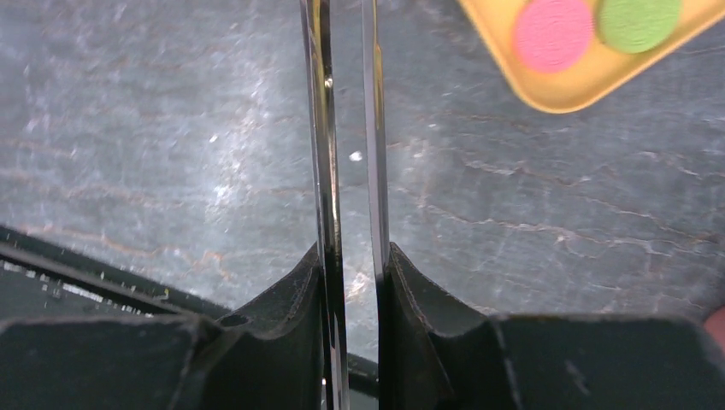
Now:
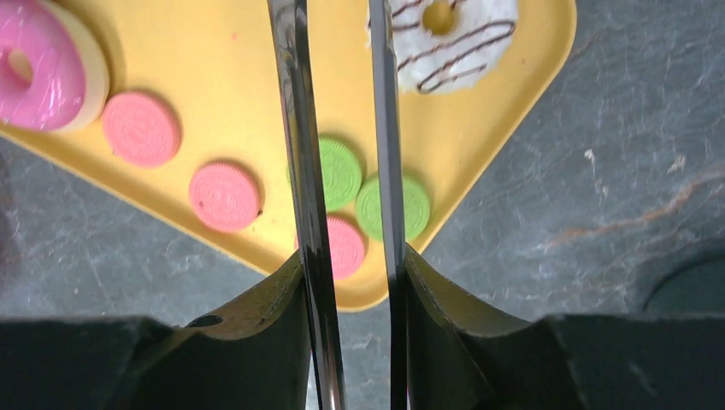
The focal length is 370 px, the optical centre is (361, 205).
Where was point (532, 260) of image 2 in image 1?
[713, 131]
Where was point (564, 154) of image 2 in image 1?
out of view
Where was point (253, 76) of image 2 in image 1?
out of view
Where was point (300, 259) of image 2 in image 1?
on the gripper
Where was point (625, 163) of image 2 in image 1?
out of view
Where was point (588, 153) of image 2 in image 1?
out of view
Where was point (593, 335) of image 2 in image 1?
on the gripper
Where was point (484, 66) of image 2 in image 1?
out of view
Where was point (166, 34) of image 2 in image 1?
out of view
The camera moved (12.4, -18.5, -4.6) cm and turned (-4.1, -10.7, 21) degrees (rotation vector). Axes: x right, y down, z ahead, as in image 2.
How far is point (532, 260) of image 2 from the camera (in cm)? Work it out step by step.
Match in image 1: (713, 131)
Lens distortion: small
With the camera's turn undone = (713, 131) rotated by (4.1, 10.7, -21) degrees = (815, -87)
Disparity in y = -87 - 260 = -347 px
Pixels from centre = -87 - 205 = -292 px
Depth = (focal length · move down - pixels from centre · move ahead) / disparity = (370 · (-18.5) - (-292) · (-4.6)) / (-347) = (-6845 - 1343.2) / (-347) = -8188.2 / (-347) = 23.6 cm
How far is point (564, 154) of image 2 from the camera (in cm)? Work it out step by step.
Match in image 1: out of view, so can't triangulate
Depth by eye ≈ 20.6 cm
